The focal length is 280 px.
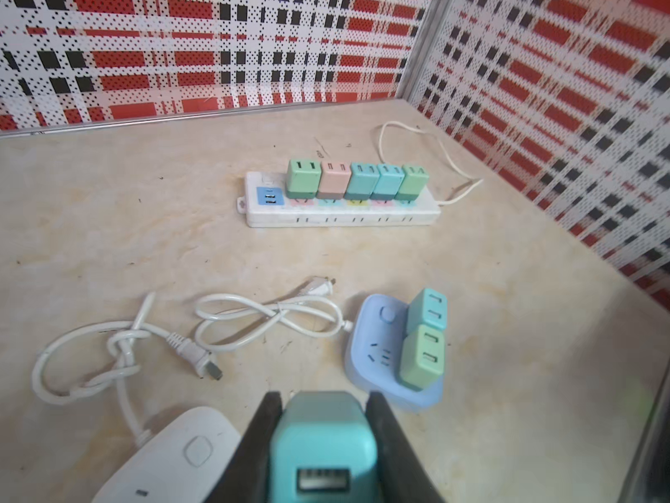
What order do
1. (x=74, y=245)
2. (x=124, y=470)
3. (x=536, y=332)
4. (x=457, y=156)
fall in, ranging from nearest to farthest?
(x=124, y=470) → (x=74, y=245) → (x=536, y=332) → (x=457, y=156)

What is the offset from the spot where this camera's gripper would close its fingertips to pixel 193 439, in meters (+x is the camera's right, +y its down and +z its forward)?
(-0.100, 0.080, 0.109)

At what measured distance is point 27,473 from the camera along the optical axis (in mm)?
192

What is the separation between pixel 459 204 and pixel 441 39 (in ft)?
1.519

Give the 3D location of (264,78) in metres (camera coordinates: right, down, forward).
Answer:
(-0.151, -0.345, 0.591)

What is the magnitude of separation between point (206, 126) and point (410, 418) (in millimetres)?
509

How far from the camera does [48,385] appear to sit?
22.2 centimetres

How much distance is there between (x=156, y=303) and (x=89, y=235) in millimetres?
117

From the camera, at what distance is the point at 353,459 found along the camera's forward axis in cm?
7.0

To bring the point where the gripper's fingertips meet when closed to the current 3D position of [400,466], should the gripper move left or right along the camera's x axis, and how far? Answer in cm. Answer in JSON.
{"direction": "right", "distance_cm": 1.9}

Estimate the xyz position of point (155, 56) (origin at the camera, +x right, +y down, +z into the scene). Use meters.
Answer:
(-0.298, -0.302, 0.450)

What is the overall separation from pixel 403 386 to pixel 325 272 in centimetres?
15.3

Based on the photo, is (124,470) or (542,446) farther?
(542,446)

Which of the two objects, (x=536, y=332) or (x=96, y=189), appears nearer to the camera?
(x=96, y=189)

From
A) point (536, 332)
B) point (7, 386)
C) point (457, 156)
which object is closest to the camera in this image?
point (7, 386)

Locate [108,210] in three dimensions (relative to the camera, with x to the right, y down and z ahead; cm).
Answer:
(-27.8, -4.7, 33.3)

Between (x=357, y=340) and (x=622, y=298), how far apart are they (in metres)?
0.503

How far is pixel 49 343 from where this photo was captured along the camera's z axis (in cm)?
23.9

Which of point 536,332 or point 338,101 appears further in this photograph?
point 338,101

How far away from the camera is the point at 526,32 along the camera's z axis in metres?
0.599

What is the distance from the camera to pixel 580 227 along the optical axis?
2.069 ft

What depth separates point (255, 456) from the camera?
0.219 ft

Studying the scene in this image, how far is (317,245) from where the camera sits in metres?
0.389

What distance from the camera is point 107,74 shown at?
429 mm

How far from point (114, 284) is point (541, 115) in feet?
2.657

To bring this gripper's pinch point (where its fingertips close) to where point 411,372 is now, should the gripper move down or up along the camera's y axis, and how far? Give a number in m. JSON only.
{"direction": "down", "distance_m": 0.048}

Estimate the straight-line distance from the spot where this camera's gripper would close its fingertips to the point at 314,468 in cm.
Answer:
2.6
